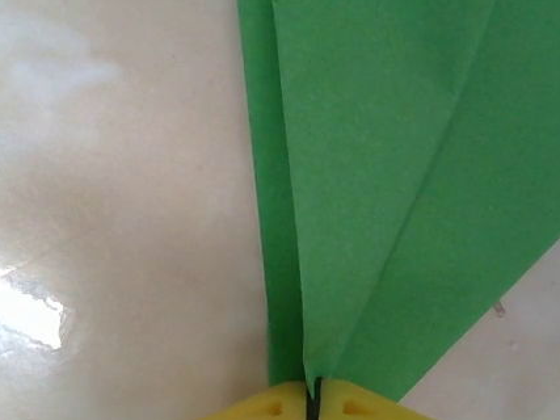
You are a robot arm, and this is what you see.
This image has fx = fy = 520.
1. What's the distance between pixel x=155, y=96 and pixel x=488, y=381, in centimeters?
8.1 cm
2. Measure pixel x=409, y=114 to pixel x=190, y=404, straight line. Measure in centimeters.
6.2 cm
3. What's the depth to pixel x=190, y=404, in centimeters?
9.1 cm
